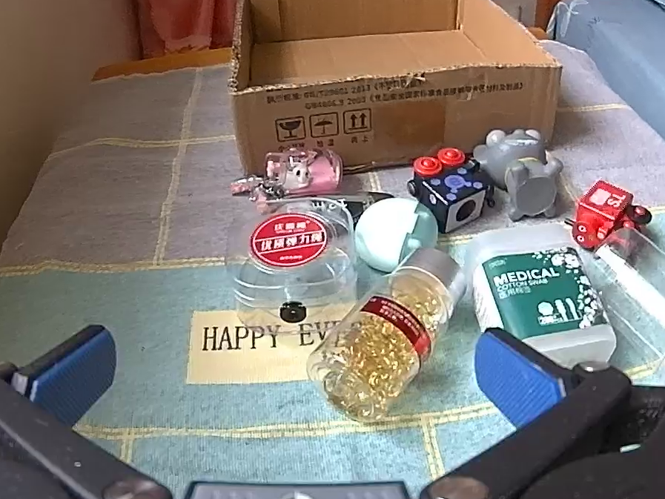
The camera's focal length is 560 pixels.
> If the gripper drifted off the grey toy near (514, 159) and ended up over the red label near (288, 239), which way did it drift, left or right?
Left.
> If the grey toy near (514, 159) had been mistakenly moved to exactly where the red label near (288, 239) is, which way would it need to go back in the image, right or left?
Right.
